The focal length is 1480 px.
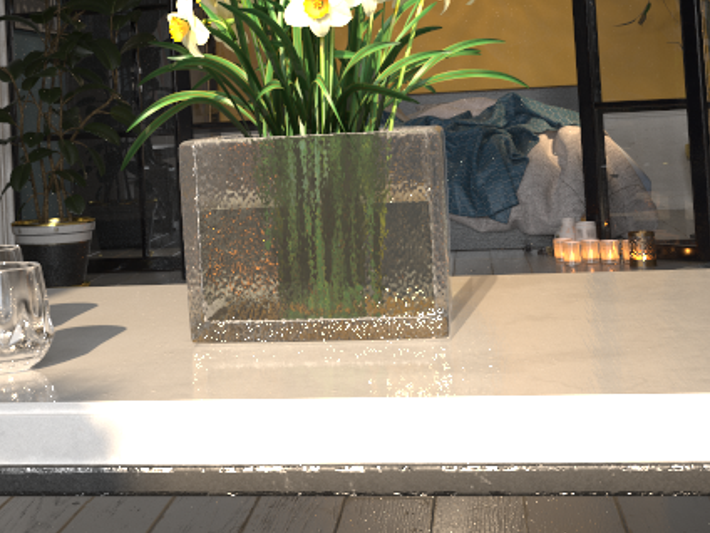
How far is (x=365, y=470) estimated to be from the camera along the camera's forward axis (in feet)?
3.34

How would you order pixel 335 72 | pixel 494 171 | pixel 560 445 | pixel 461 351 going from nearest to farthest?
pixel 560 445
pixel 461 351
pixel 335 72
pixel 494 171

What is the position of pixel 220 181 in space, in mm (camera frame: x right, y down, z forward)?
(-113, -70, 1251)

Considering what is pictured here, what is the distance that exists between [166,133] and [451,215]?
1396 mm

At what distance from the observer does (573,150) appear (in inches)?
280

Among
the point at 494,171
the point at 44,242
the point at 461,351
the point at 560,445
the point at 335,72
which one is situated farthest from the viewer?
the point at 494,171

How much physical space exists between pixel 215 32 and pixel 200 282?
22 centimetres

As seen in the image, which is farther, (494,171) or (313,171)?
(494,171)

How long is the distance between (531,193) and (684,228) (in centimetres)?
89

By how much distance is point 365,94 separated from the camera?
128cm

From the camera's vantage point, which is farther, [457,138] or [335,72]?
[457,138]

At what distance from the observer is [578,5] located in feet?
21.5

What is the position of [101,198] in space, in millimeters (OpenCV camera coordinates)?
(-1169, -304, 6816)

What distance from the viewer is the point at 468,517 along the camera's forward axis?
8.70 ft

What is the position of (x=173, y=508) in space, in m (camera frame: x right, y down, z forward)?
(-0.33, 0.43, 2.74)

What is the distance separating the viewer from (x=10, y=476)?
3.41 ft

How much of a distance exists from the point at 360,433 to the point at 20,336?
296 mm

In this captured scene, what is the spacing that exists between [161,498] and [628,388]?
189 centimetres

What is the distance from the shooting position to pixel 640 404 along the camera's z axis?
1.02 metres

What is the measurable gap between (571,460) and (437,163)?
0.31 meters

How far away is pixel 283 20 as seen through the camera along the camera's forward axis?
1323mm

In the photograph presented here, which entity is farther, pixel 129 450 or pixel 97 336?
pixel 97 336

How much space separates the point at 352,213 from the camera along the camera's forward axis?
4.09 ft
